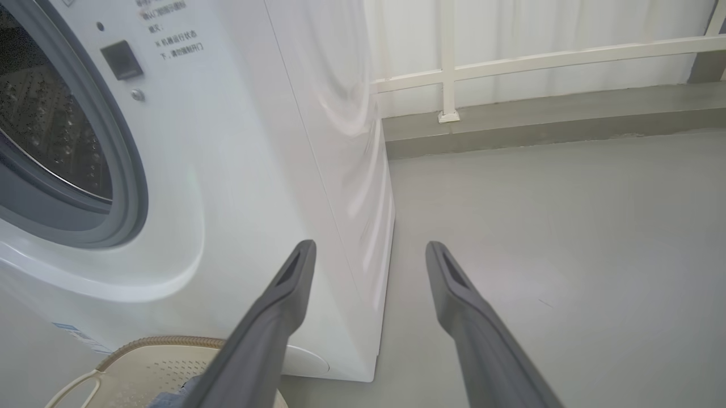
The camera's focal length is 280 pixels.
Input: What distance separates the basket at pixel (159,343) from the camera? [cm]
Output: 40.8 cm
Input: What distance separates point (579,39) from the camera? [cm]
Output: 83.7 cm
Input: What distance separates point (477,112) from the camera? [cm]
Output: 104.3 cm
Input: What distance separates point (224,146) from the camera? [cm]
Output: 19.0 cm
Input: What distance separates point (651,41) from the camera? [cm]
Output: 79.8 cm
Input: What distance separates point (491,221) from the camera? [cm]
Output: 67.5 cm
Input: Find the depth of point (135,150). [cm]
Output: 23.2 cm
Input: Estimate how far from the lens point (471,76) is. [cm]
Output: 94.7 cm
